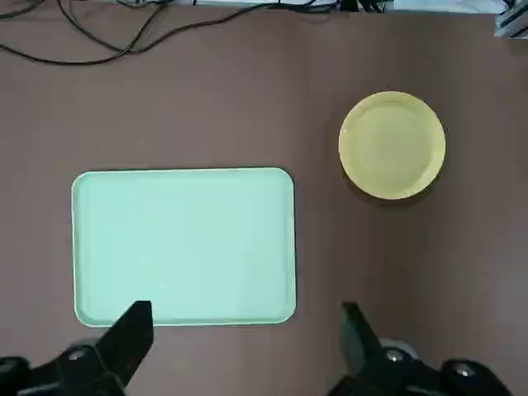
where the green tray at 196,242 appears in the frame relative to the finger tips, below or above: above
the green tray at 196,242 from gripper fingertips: 0.41 meters
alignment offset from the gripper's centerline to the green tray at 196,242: left 0.12 meters; down 0.07 meters
